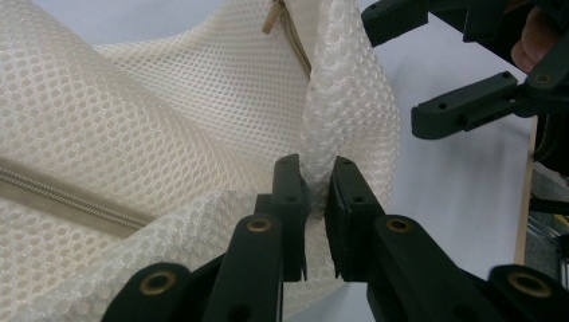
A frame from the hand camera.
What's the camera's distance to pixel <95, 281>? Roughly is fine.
84 millimeters
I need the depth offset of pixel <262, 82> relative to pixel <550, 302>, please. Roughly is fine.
133 millimeters
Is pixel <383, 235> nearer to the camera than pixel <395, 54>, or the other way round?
pixel <383, 235>
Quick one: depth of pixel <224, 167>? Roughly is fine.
169 millimeters
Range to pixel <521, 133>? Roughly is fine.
294 millimeters
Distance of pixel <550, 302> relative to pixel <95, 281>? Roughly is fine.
107 millimeters
